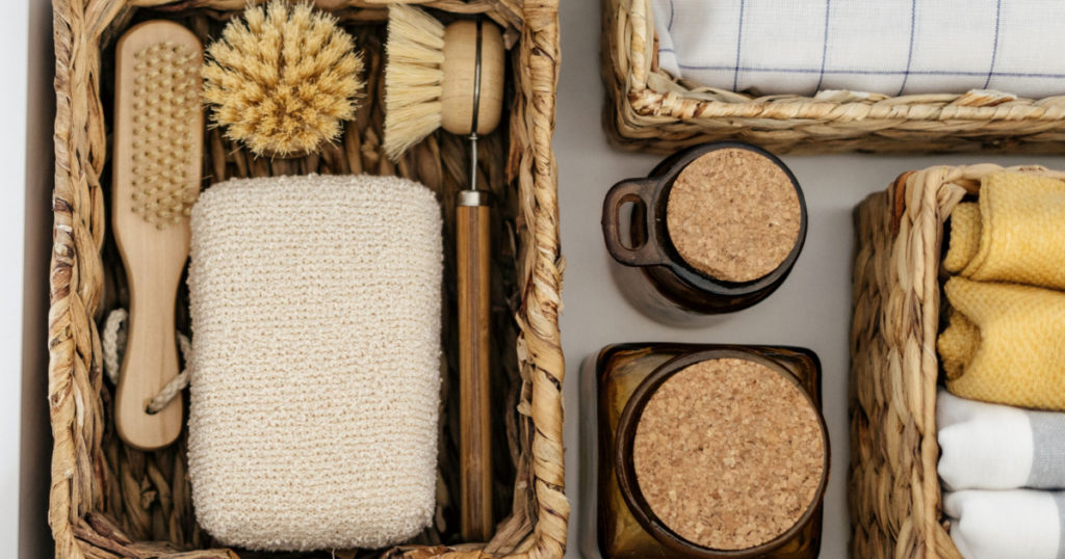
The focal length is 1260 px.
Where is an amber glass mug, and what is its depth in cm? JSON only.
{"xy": [659, 253], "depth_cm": 51.2}
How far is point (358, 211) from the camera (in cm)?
53.9
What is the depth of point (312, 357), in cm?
53.3
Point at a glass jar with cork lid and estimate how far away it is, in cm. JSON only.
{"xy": [706, 450], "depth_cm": 49.5}
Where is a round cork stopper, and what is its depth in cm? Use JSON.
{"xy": [728, 453], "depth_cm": 49.6}
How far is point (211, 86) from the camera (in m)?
0.552
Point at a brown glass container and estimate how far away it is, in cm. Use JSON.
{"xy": [618, 435], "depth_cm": 50.2}
